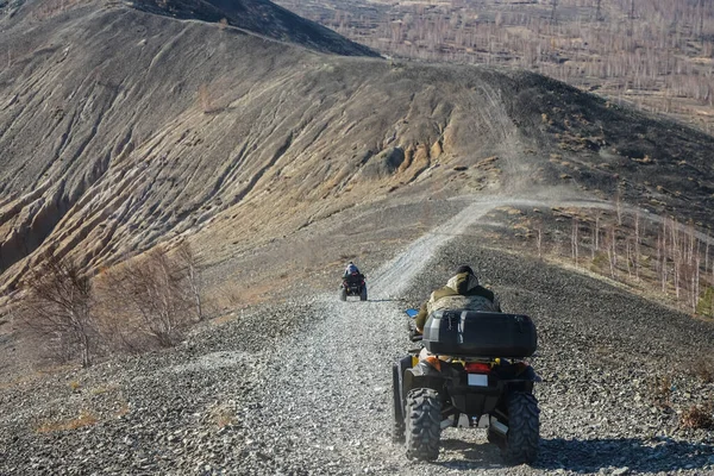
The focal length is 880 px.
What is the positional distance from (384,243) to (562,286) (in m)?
13.8

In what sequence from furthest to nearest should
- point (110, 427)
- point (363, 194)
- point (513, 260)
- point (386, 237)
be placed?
point (363, 194) → point (386, 237) → point (513, 260) → point (110, 427)

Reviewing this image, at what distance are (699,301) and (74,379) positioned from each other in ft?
120

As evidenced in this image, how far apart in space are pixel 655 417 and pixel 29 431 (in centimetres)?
1297

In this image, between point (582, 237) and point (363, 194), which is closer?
point (582, 237)

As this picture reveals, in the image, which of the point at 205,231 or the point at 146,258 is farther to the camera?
the point at 205,231

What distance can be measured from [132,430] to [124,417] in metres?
1.95

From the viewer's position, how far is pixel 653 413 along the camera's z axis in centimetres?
1348

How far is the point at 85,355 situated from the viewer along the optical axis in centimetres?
3444

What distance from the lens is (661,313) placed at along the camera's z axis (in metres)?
42.4

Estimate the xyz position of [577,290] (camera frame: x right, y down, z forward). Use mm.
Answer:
(10305, 2472, 41062)

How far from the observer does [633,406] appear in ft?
46.7

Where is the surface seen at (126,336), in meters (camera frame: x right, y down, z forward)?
(-10.35, 4.41, 39.53)

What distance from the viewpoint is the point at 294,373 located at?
1798 centimetres

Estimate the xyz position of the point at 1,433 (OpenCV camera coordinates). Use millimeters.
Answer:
(-8039, 4430, 19906)

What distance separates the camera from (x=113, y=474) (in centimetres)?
1241

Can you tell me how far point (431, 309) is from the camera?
11.5m

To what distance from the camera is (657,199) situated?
244 feet

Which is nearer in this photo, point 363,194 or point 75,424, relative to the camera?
point 75,424

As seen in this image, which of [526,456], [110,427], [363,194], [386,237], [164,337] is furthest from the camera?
[363,194]

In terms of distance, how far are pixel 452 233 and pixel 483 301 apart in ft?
136

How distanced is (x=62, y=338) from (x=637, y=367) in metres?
28.1

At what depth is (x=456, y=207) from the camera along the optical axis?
6366 cm
